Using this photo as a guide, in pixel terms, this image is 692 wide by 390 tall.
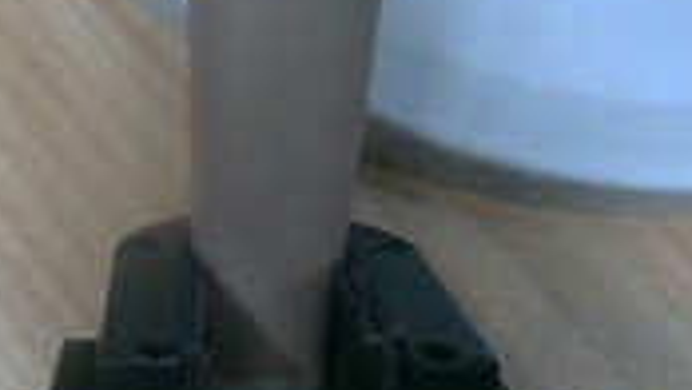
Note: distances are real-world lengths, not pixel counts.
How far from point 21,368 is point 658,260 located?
0.094m

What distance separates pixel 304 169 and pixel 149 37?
0.061 m

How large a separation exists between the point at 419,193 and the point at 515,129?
16mm

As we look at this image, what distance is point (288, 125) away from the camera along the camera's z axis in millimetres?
76

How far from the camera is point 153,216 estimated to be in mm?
124

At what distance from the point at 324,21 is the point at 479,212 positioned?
68 millimetres

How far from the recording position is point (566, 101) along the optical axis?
12.9cm

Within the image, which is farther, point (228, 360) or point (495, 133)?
point (495, 133)

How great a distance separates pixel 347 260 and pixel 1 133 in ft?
0.197

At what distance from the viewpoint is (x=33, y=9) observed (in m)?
0.127

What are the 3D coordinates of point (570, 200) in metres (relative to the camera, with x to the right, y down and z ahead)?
(0.031, 0.001, 0.133)

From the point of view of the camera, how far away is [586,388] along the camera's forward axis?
0.131 metres

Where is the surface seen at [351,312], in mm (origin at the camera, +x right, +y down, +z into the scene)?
(0, 12, 87)

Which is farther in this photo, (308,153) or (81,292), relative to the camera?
(81,292)

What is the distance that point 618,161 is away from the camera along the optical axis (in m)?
0.128

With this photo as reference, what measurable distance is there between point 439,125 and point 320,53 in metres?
0.053

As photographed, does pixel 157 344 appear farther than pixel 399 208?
No

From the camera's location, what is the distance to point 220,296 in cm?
8.7

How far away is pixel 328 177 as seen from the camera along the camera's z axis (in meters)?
0.081

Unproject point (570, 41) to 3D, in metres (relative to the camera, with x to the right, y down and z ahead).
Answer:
(0.030, -0.021, 0.131)

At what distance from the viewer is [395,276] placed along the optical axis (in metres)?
0.090
